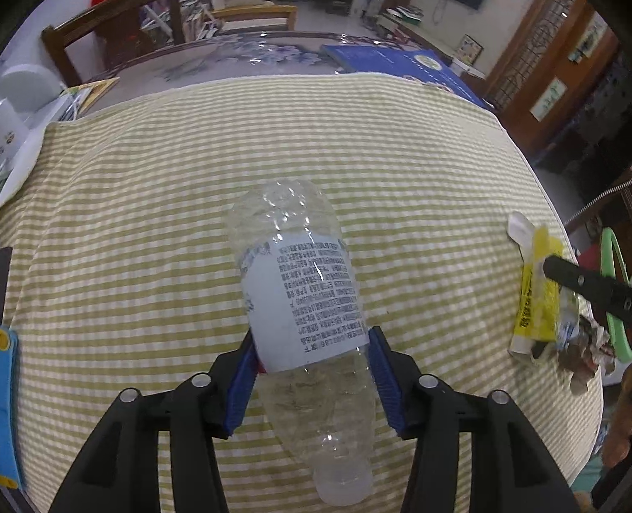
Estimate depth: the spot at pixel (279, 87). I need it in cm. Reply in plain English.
Measured from the camera, the spot at pixel (279, 87) is 24.3 cm away.
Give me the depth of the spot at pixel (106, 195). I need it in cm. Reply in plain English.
The spot at pixel (106, 195) has a depth from the camera of 15.8 cm.
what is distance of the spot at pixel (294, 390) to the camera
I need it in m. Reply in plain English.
In this image, the depth of the spot at pixel (294, 390) is roughly 0.127 m.
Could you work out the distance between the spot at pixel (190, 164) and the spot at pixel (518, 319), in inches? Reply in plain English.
The estimated distance from the spot at pixel (518, 319) to the spot at pixel (190, 164) is 12.3 in.
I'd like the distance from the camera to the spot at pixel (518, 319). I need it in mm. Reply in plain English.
The spot at pixel (518, 319) sits 170 mm from the camera.
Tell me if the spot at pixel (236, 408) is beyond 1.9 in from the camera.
yes
